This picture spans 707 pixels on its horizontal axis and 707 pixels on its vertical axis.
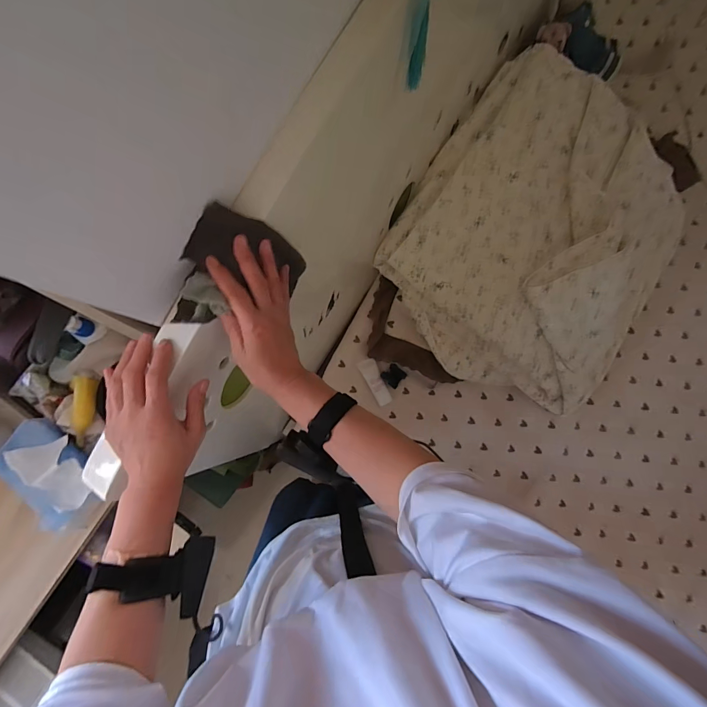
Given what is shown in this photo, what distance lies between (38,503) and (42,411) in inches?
6.51

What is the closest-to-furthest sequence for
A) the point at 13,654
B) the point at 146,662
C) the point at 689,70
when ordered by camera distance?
1. the point at 146,662
2. the point at 13,654
3. the point at 689,70

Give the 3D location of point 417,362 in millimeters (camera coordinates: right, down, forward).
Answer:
(141, 20, 810)

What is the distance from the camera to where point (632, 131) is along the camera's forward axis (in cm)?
70.5

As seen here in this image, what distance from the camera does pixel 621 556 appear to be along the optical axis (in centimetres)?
78.1

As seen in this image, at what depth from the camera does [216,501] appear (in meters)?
0.774

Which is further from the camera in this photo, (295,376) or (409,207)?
(409,207)

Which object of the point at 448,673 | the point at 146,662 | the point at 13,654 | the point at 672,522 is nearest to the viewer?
the point at 448,673

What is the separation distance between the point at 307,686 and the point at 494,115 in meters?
0.884

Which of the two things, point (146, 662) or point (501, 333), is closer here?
point (146, 662)

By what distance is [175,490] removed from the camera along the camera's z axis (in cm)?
38.3

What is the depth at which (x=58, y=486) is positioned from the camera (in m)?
0.540

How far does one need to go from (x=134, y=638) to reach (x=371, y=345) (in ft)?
1.954

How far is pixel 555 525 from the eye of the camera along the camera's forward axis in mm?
787

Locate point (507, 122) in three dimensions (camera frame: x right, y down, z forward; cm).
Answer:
(29.1, -43.6, 68.9)

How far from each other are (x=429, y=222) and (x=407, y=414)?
0.406 m

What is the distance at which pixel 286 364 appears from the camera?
0.407 m

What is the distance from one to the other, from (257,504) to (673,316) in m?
1.121

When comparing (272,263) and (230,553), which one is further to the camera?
(230,553)

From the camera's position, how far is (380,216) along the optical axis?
691mm

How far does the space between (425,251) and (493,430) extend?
0.422m

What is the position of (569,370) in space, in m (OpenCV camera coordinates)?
(0.418, 0.032, 0.709)

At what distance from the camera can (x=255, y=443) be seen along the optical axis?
660 millimetres
